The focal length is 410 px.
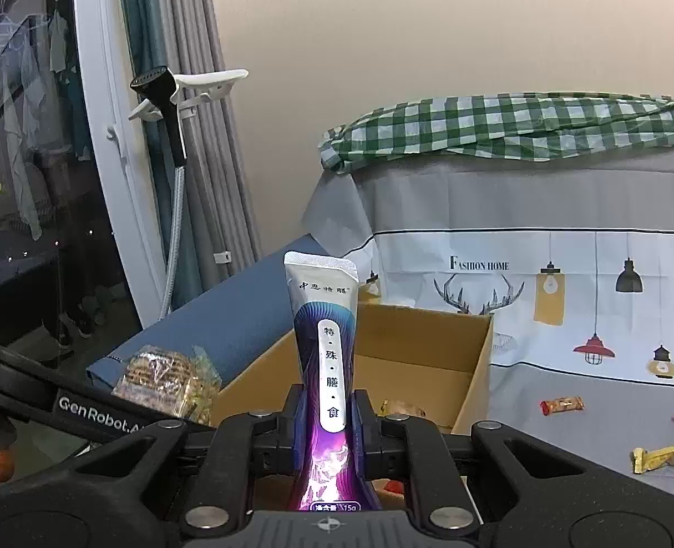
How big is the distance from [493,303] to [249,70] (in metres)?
0.97

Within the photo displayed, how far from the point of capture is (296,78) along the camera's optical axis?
1.10m

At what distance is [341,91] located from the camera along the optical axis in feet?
3.45

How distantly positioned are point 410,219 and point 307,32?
62.8 cm

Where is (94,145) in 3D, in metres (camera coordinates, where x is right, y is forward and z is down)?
(-0.741, 1.079, -0.407)

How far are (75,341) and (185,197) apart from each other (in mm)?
1112

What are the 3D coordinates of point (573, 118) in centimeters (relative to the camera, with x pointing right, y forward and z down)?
(47.4, 69.7, -31.9)

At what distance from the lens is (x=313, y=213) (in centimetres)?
96.0

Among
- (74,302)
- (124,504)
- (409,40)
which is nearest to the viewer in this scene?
(124,504)

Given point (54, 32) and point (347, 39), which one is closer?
point (347, 39)

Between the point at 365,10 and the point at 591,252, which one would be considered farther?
the point at 365,10

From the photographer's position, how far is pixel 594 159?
68.6 cm

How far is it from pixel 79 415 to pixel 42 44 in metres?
1.77

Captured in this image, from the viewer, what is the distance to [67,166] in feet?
4.27

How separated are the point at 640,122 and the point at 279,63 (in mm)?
953

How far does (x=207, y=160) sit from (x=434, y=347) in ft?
2.82

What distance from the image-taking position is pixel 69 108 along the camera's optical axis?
4.035 feet

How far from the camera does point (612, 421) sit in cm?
46.5

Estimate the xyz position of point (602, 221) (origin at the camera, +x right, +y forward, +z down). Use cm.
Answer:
(51.3, 68.5, -11.0)

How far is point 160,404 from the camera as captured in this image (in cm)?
18.9

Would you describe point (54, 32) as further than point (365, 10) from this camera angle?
Yes

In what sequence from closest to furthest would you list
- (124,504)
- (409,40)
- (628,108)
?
(124,504), (628,108), (409,40)

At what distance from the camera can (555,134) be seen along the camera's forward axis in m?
0.71
